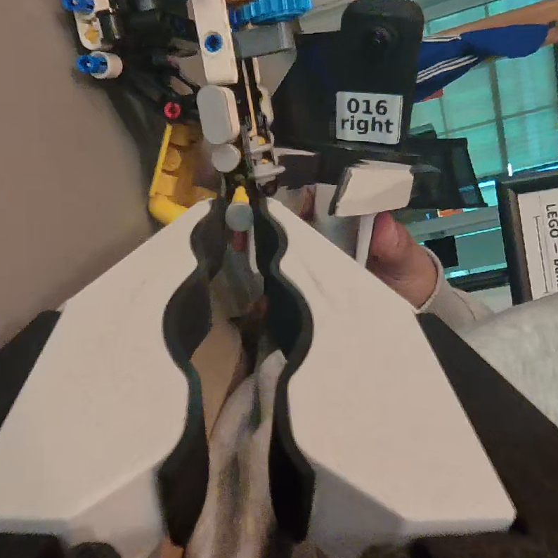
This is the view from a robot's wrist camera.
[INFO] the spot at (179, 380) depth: 8 centimeters
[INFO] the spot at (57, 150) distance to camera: 14 centimeters
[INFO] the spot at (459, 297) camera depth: 37 centimeters
